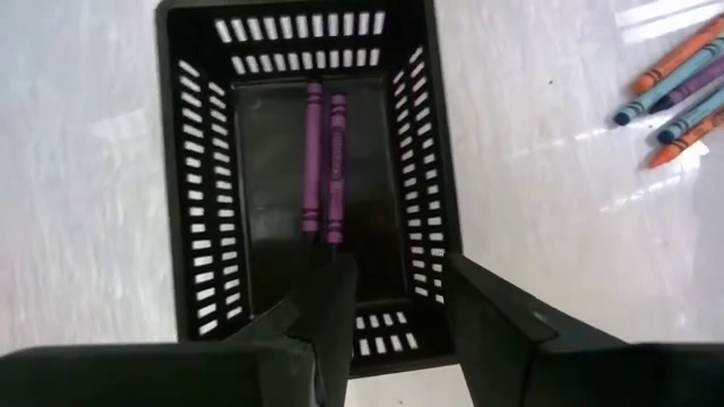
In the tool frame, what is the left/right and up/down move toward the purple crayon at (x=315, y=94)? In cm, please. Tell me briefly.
Go 3.7 cm left and 4.5 cm up.
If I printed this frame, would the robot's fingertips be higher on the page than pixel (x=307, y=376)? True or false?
True.
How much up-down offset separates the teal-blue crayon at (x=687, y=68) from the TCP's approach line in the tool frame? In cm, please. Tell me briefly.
Go 5.9 cm up.
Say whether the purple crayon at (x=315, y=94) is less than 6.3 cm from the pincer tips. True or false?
false
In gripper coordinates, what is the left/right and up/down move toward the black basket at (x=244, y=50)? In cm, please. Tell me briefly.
Move 6.7 cm left and 6.6 cm up.
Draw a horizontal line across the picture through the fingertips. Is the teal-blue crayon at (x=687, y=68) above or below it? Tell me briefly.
In the picture, the teal-blue crayon at (x=687, y=68) is above the fingertips.
